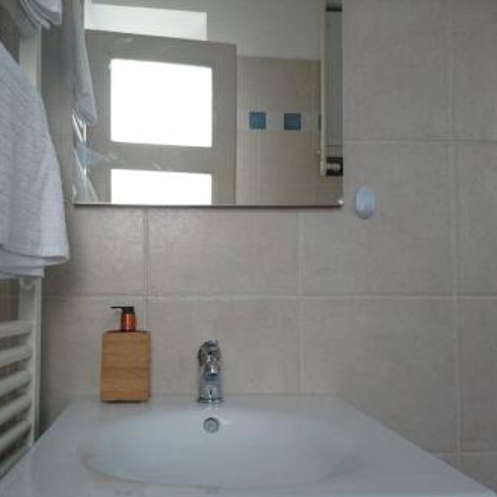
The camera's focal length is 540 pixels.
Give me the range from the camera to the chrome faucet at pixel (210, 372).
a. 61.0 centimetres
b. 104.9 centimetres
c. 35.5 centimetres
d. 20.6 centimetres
b
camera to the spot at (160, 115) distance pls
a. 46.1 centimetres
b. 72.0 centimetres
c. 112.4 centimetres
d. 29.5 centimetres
c
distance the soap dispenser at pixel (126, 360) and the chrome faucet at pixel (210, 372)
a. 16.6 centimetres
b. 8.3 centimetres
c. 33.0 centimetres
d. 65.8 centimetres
a
